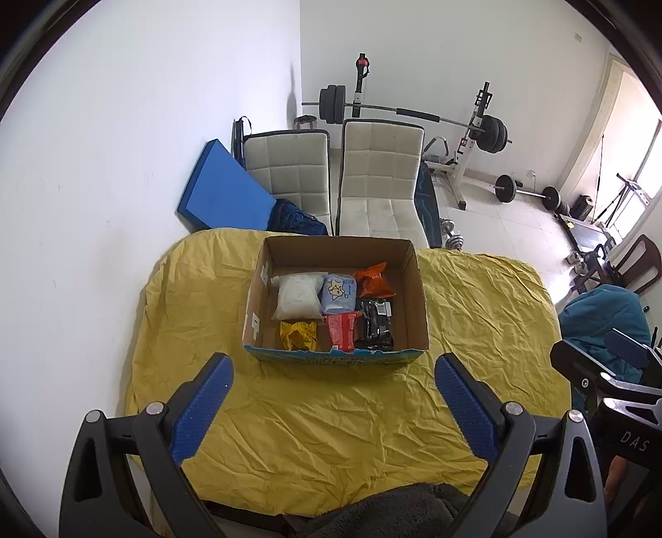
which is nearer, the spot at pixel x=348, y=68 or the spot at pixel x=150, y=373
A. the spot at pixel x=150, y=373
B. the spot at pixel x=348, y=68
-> A. the spot at pixel x=150, y=373
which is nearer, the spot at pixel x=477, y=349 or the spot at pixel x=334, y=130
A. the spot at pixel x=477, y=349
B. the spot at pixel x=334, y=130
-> A. the spot at pixel x=477, y=349
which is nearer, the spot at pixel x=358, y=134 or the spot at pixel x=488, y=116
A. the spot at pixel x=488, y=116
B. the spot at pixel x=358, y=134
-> B. the spot at pixel x=358, y=134
